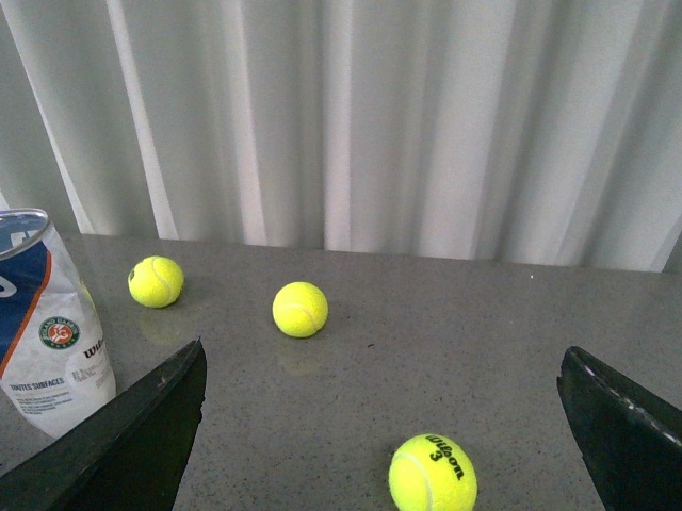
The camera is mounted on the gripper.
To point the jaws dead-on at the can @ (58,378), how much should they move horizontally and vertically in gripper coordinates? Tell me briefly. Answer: It's 9.2 inches left and 7.1 inches down.
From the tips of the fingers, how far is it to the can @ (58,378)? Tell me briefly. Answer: 13.3 inches in a straight line.
